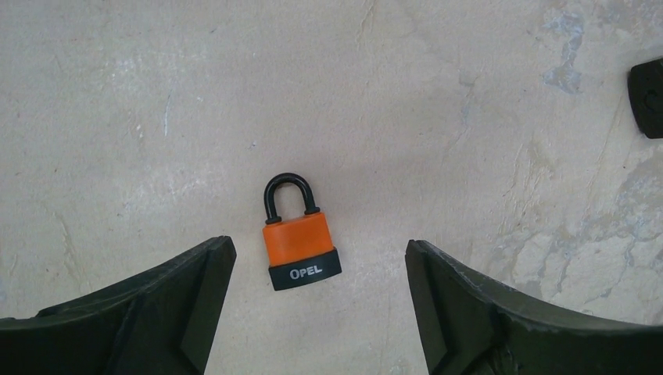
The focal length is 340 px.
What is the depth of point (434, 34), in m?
0.233
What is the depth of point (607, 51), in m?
0.250
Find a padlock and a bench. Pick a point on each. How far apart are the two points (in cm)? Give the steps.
Padlock: pixel (299, 238), depth ≈ 21.5 cm
Bench: pixel (470, 94), depth ≈ 24.0 cm
Offset in the image plane ≈ 15.6 cm
Depth offset = 24.0 − 21.5 = 2.5 cm
Straight-line distance = √(offset in the image plane² + depth offset²) = √(15.6² + 2.5²) = 15.8 cm
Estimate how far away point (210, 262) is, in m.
0.121
